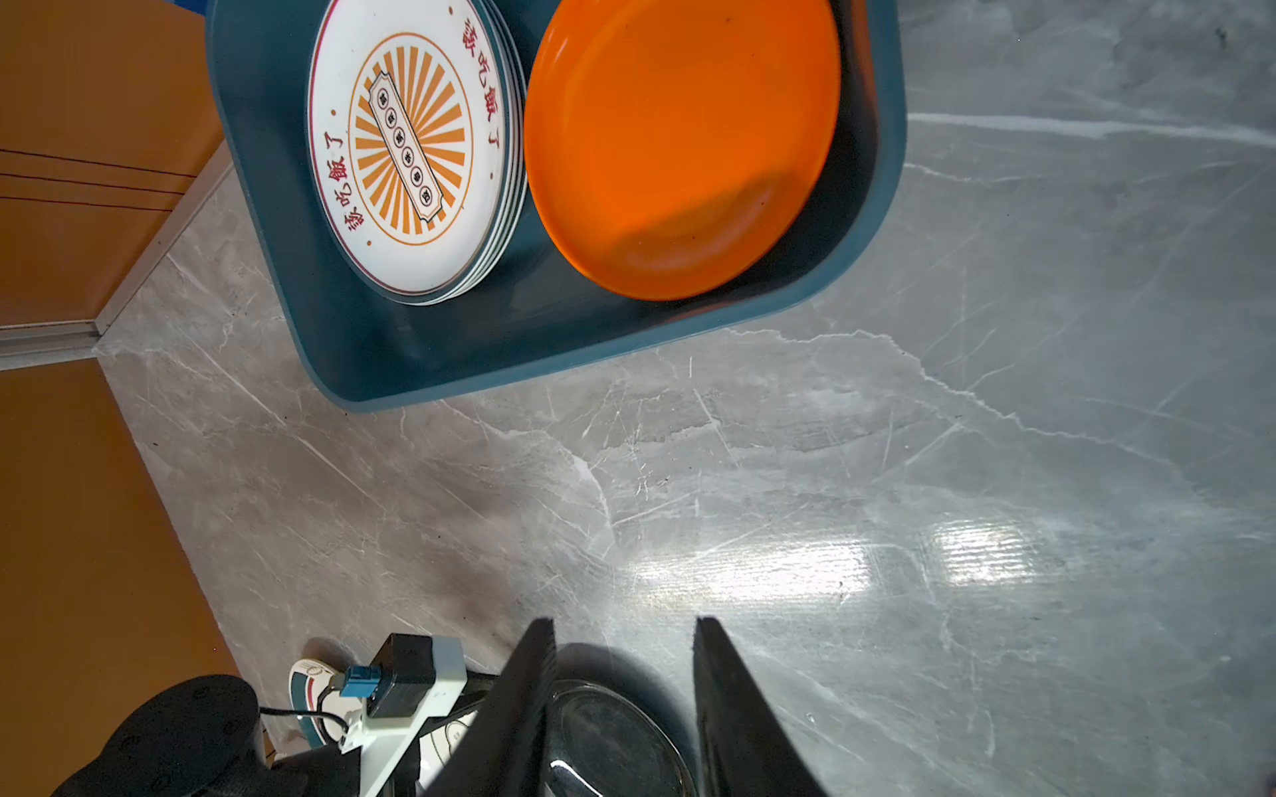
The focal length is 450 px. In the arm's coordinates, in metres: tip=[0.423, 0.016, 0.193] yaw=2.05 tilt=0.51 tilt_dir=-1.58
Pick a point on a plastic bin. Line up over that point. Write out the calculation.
Plastic bin: pixel (383, 353)
Going straight down, the gripper lands at: (759, 407)
Gap right in the picture: about -0.267 m
Gap up in the picture: about 0.015 m
Picture right, in the arm's axes = (cos(yaw), sin(yaw)) = (cos(2.05), sin(2.05)) = (-0.461, 0.887)
Picture up, in the arm's axes = (-sin(yaw), cos(yaw)) = (-0.887, -0.461)
Move = gap right * picture right + gap up * picture up = -0.267 * (-0.461, 0.887) + 0.015 * (-0.887, -0.461) = (0.110, -0.244) m
Goal = tip + move = (0.423, 0.016) + (0.110, -0.244) = (0.533, -0.228) m
Distance to move = sqrt(0.110^2 + (-0.244)^2) = 0.268 m
Lined up before the move (within 0.02 m)? 0.268 >= 0.02, so no
